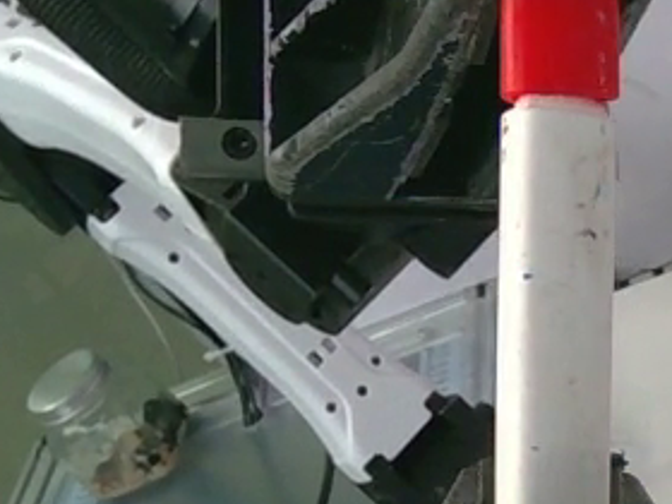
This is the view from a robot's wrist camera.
Q1. Along the viewing direction, how far away is point (661, 104) in centimetres? Round it.
A1. 78

Q2. How far does the camera sit from the slim white plastic pen barrel at (553, 301) in centimetres? Round it.
A2. 10

Q3. Tell me how far it is between the slim white plastic pen barrel at (553, 301) and point (661, 104). (in centimetres) Round it.
A3. 72

Q4. Point (128, 366) closer than 170 centimetres to the lens?
A4. yes

